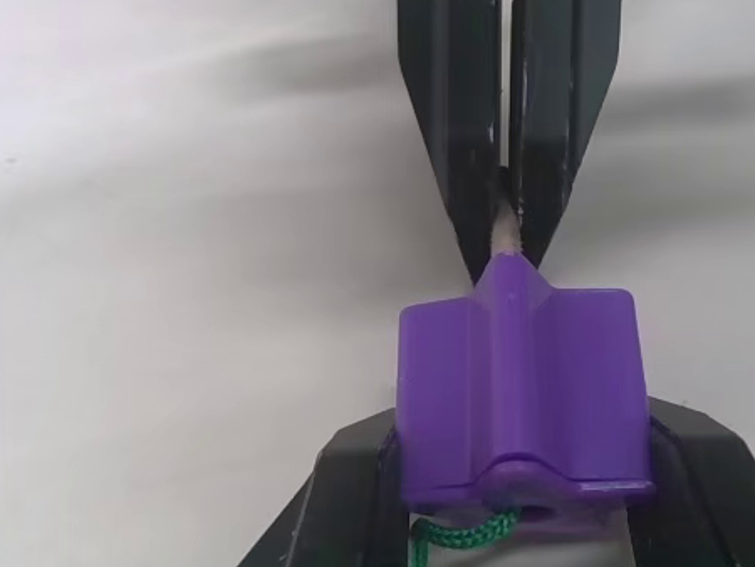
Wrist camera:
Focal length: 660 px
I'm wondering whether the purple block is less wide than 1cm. No
